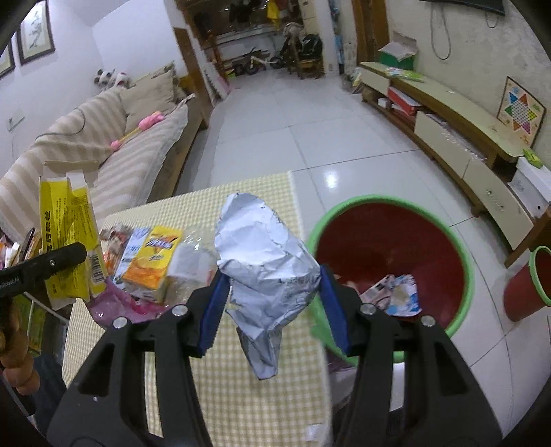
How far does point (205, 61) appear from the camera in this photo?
87.47 inches

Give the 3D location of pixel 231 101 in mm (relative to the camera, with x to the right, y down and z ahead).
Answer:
(-555, -1480, 2429)

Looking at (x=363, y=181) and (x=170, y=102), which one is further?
(x=170, y=102)

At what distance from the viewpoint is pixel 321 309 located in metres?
0.22

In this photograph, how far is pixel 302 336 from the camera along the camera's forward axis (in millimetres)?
225

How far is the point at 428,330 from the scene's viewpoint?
0.06 metres

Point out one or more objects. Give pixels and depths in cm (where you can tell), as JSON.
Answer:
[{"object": "small red bin", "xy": [530, 285]}, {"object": "crumpled silver wrapper", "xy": [265, 265], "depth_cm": 9.8}, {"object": "clear bottle", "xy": [193, 261]}, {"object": "yellow juice carton", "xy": [155, 258], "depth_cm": 27.3}, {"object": "pink wrapper", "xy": [114, 306]}, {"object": "green-rimmed red bin", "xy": [386, 251], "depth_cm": 37.5}]

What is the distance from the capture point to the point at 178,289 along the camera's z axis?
25.4cm

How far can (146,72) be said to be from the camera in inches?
56.50

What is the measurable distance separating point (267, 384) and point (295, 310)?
17.8cm

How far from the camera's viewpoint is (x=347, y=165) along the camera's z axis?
3.648 feet

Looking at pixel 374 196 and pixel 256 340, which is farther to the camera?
pixel 374 196

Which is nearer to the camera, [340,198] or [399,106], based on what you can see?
[340,198]

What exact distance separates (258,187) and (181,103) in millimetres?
1420

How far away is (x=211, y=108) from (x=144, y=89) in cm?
104.9

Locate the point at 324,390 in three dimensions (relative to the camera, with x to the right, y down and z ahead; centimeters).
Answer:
(5.6, 19.6, 17.2)

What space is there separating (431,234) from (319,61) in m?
3.08

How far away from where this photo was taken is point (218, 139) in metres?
1.65
